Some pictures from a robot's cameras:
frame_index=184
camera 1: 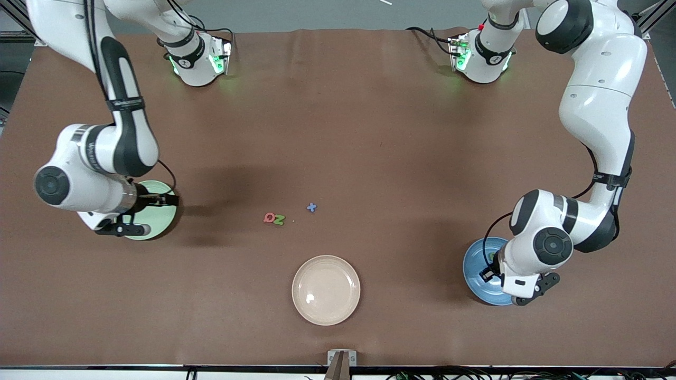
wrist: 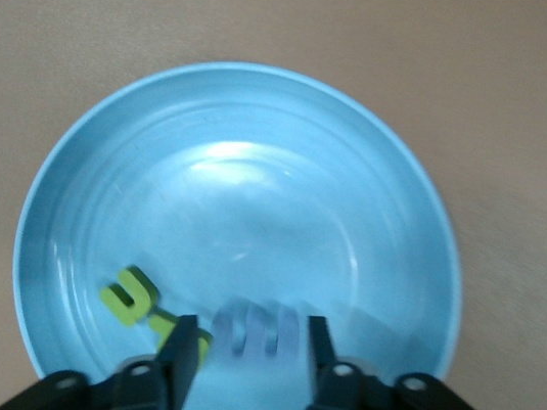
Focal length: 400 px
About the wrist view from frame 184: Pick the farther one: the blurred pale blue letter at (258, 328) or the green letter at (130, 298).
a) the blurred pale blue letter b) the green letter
b)
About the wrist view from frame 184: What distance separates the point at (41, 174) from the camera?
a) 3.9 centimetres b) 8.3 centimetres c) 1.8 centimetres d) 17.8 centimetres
d)
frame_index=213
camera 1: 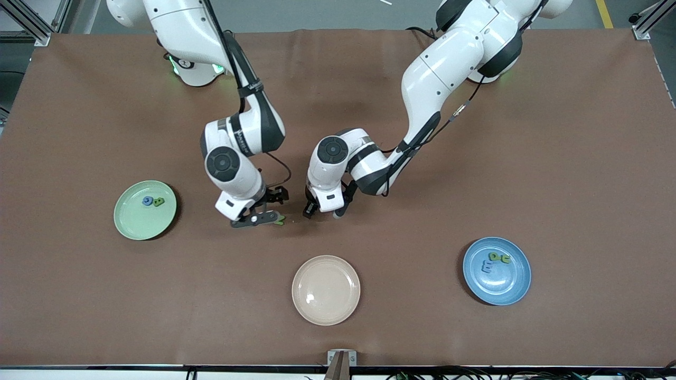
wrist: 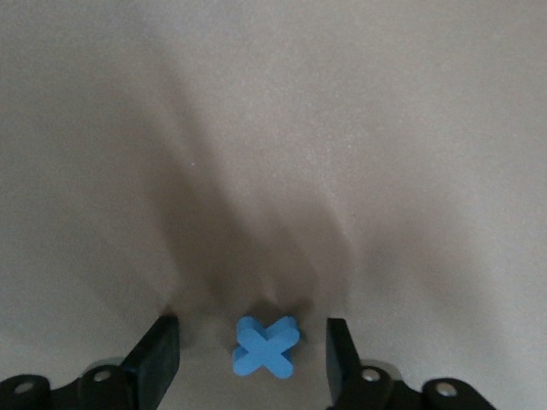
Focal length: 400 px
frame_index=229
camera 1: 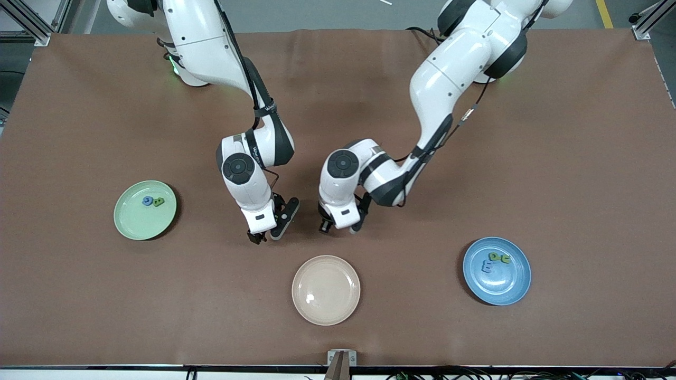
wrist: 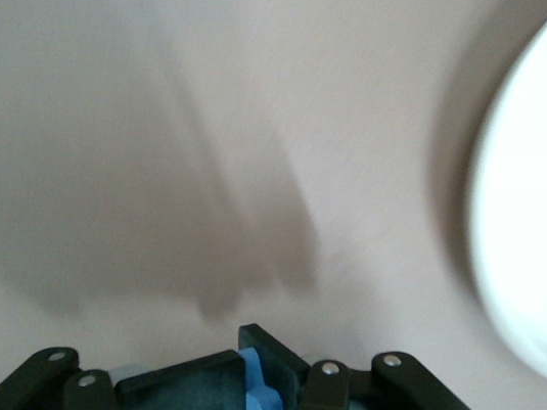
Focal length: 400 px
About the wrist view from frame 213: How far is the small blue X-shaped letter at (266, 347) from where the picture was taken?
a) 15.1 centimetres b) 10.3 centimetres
a)
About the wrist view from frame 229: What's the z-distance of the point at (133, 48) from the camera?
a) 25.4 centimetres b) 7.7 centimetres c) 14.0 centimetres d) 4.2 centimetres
c)
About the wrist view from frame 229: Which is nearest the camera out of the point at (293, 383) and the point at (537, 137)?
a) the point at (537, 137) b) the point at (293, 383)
b)
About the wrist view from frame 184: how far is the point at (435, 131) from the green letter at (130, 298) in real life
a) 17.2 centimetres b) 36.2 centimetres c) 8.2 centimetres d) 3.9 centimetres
a)
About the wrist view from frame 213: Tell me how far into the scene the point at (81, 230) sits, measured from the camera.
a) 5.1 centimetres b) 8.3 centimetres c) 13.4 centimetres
c)
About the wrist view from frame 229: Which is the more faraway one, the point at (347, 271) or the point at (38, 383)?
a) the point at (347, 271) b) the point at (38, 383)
a)
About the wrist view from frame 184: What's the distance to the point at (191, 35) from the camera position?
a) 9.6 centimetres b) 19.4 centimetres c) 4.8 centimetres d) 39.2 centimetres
b)
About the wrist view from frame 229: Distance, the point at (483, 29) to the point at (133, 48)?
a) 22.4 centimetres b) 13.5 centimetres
b)
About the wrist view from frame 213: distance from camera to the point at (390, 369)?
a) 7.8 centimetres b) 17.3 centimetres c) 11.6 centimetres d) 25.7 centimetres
b)
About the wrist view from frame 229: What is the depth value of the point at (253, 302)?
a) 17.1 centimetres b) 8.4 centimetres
a)
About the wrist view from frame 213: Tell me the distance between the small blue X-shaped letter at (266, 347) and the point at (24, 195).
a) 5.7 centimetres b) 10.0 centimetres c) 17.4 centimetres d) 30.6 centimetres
b)
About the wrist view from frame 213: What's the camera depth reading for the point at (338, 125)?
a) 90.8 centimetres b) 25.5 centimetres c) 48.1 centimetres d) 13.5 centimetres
d)
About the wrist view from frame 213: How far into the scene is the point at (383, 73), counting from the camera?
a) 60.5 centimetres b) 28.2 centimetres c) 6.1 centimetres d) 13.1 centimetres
d)
